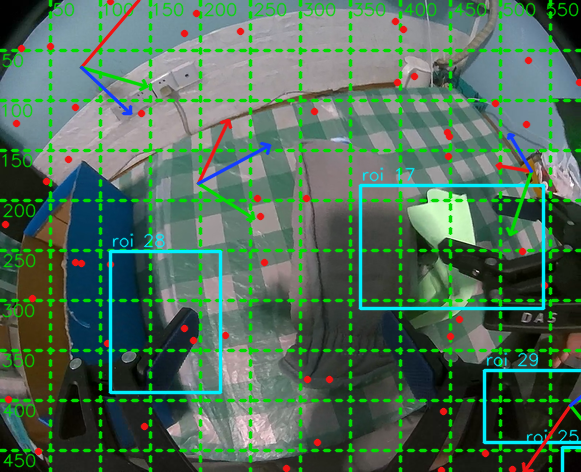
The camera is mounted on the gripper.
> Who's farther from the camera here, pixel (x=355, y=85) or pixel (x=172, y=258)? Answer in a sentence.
Comparing how far pixel (x=355, y=85) and pixel (x=172, y=258) are from the camera, the farther is pixel (x=355, y=85).
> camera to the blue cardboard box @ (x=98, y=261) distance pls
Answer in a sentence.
Along the camera's viewing axis, the blue cardboard box @ (x=98, y=261) is 16.6 centimeters out.
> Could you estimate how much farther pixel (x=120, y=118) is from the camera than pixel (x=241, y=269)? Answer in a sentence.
The distance from the camera to pixel (x=120, y=118) minus the distance to pixel (x=241, y=269) comes out to 31.8 centimeters.
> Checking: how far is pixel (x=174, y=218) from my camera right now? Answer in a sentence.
Relative to the camera, pixel (x=174, y=218) sits at a depth of 22.9 centimeters.
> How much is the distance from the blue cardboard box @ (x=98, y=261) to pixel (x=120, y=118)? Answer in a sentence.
From the blue cardboard box @ (x=98, y=261) to pixel (x=120, y=118) it is 73.6 centimeters.
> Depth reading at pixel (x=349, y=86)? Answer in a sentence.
In this image, the depth of pixel (x=349, y=86) is roughly 77.0 centimeters.
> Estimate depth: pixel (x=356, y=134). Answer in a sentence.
From the lens, pixel (x=356, y=134) is about 26.8 centimeters away.
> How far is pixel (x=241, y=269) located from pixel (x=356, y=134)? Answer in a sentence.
The estimated distance from pixel (x=356, y=134) to pixel (x=241, y=269) is 23.0 centimeters.
